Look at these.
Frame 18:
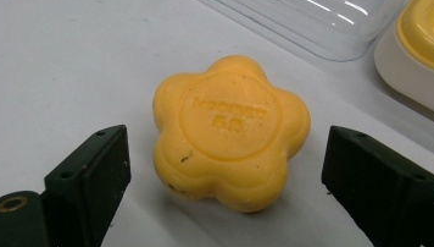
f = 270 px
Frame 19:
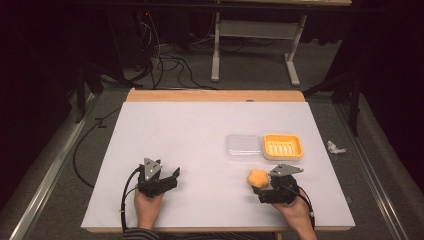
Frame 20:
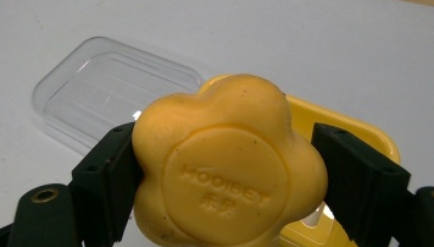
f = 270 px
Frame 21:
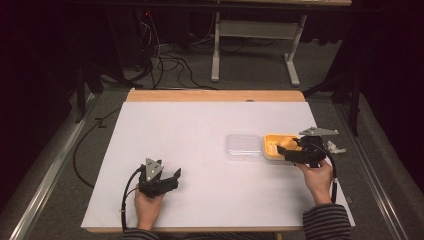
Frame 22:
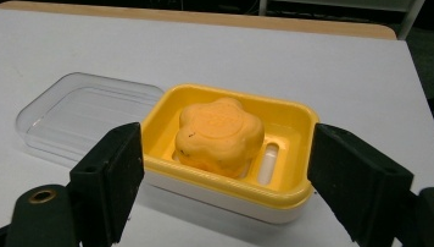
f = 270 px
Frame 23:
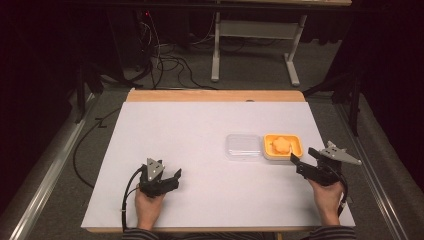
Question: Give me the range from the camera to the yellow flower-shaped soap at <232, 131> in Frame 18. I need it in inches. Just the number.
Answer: 3.8

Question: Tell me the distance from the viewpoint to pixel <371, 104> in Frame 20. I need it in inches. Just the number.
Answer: 8.5

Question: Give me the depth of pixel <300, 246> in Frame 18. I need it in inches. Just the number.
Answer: 4.4

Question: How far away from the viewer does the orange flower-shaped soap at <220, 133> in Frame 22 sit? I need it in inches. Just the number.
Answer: 7.0

